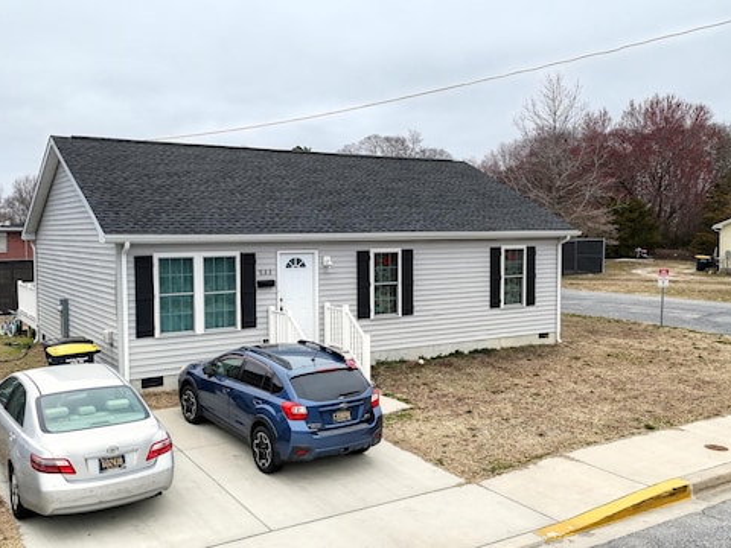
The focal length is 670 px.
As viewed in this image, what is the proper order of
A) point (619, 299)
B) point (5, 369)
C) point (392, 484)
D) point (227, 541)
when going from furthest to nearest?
point (619, 299) > point (5, 369) > point (392, 484) > point (227, 541)

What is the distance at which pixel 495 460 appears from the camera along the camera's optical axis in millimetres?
9293

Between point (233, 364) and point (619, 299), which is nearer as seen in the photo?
point (233, 364)

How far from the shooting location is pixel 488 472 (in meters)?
8.86

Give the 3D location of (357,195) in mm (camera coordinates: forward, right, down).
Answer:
(16923, -218, -1970)

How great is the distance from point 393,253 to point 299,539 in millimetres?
9510

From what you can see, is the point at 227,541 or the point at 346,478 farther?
the point at 346,478

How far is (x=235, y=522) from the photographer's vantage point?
7125mm

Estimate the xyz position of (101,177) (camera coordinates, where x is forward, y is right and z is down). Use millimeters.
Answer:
(13897, -5572, -2041)

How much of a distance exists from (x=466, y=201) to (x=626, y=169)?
5071 cm

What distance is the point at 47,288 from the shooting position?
56.5 feet

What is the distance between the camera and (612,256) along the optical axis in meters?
59.8

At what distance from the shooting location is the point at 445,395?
12.8 metres

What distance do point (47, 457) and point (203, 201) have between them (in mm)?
8373

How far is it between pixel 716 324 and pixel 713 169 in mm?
48030

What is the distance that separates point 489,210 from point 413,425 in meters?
8.82

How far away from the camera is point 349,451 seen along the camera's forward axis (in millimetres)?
8472

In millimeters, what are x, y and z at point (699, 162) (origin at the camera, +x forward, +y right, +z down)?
(63318, 30409, -10212)

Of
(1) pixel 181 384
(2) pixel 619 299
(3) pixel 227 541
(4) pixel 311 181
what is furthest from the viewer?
(2) pixel 619 299

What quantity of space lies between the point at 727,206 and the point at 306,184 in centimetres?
4903

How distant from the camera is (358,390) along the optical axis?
8.63m

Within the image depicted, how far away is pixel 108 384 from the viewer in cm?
772

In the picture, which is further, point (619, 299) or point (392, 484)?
point (619, 299)
